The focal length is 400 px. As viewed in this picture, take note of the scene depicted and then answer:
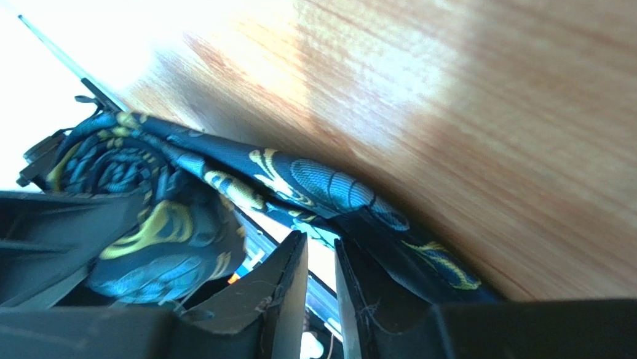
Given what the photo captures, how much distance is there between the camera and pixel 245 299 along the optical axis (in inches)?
3.22

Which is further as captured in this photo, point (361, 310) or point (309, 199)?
point (309, 199)

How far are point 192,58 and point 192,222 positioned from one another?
0.077 m

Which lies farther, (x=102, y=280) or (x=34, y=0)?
(x=34, y=0)

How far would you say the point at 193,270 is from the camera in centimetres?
17.7

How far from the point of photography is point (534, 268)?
0.219ft

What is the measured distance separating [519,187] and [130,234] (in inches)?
5.94

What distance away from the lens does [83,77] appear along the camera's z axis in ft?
1.973

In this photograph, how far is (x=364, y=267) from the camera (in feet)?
0.337

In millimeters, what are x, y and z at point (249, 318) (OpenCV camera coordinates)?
(-12, 24, 68)

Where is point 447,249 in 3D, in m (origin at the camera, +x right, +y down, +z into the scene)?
(0.029, 0.016, 0.089)

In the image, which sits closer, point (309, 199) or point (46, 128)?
point (309, 199)

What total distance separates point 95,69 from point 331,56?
407 mm

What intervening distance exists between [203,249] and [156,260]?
20mm

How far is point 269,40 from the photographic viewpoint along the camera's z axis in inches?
3.01

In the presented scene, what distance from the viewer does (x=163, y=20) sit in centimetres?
11.5

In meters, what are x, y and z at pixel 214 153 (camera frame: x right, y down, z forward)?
(-0.038, -0.010, 0.147)

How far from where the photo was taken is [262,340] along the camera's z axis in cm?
6.2

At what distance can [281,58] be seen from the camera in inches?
3.10

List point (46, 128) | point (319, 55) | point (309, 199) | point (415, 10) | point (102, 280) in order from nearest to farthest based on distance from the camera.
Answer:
point (415, 10) → point (319, 55) → point (309, 199) → point (102, 280) → point (46, 128)

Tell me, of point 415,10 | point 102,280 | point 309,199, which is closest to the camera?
point 415,10

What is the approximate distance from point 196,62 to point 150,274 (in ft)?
0.311

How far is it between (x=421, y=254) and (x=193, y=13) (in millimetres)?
77
